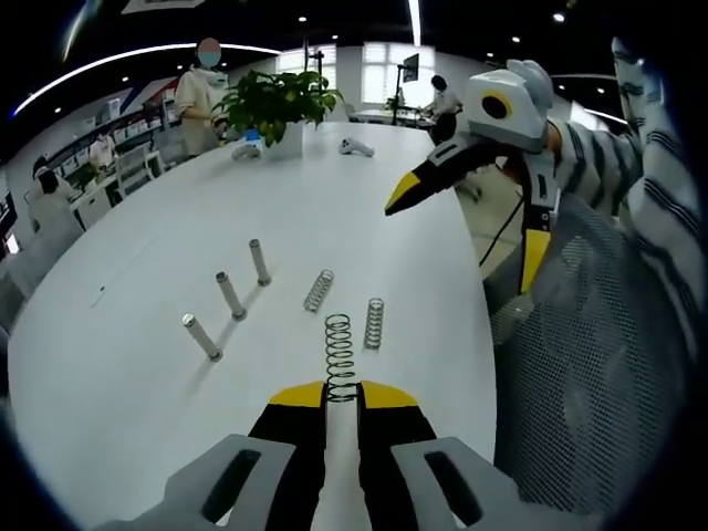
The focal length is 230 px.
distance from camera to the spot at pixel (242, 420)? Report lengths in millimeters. The camera is 150 mm from the spot at pixel (242, 420).
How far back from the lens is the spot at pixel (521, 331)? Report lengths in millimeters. 210 mm or so.
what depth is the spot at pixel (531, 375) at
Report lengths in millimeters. 167 mm.
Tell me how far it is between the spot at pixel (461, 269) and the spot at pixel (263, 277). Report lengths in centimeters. Estimated: 25.4 cm.
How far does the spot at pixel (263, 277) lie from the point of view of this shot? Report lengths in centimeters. The spot at pixel (263, 277) sits about 25.8 cm away.
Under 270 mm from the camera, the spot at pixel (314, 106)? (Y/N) N
